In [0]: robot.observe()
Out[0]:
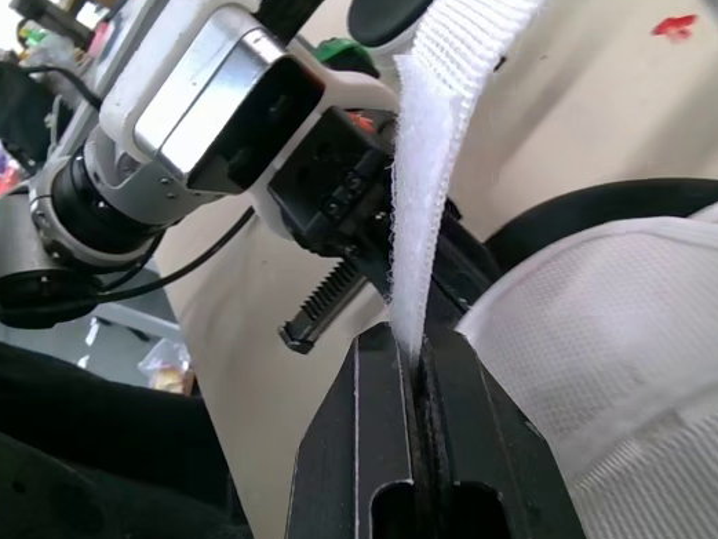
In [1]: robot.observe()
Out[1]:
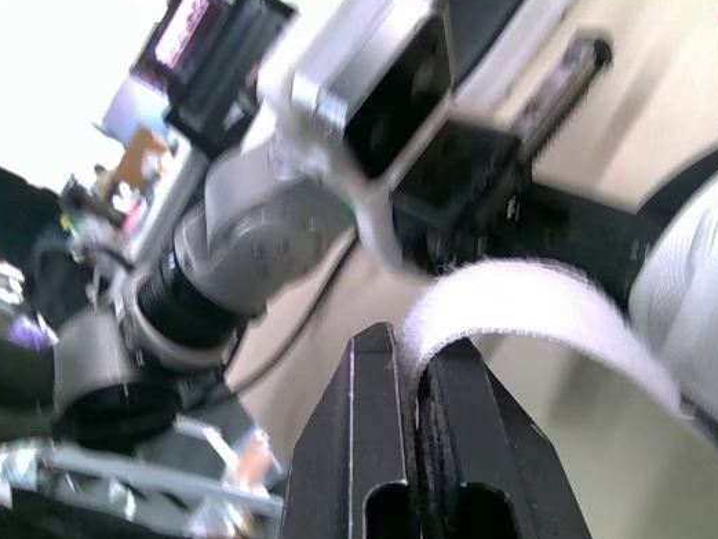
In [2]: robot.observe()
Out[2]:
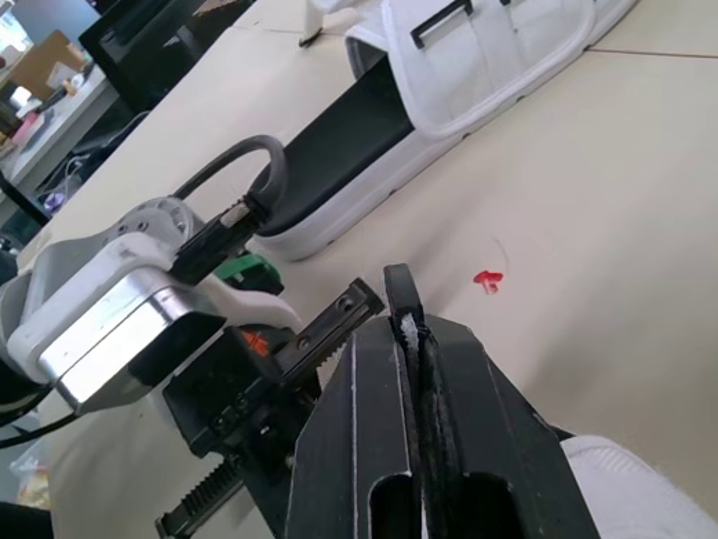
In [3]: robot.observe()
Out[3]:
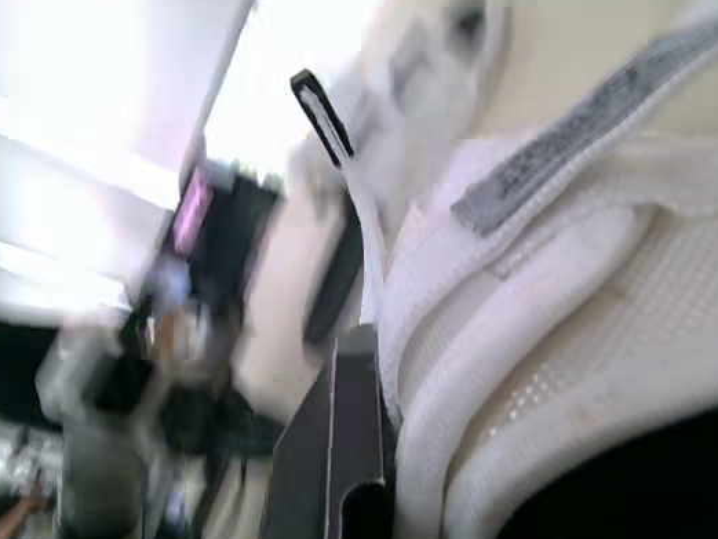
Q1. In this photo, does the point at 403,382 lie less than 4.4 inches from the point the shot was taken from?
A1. Yes.

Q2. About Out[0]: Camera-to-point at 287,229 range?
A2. The point at 287,229 sits about 6.9 inches away.

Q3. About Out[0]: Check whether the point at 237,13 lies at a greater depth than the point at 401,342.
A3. Yes.

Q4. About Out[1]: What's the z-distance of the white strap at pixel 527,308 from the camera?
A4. The depth is 3.2 inches.

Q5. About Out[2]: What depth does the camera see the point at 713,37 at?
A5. Close to 9.6 inches.

